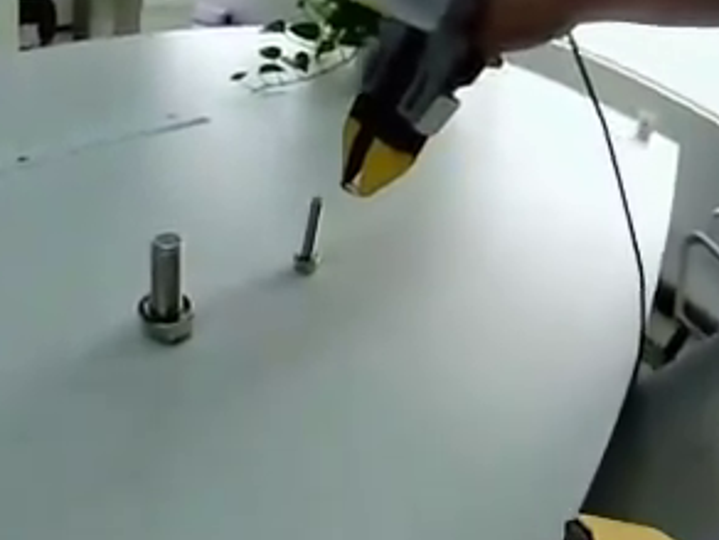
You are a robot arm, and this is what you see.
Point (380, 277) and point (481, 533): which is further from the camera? Point (380, 277) sits farther back.
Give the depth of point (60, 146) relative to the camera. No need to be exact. About 50 cm from the camera.
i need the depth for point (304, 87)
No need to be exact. Somewhere near 87 cm.
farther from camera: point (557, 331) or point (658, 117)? point (658, 117)
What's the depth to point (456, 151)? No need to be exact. About 74 cm from the camera.
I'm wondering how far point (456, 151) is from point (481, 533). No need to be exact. Around 59 cm, point to point.
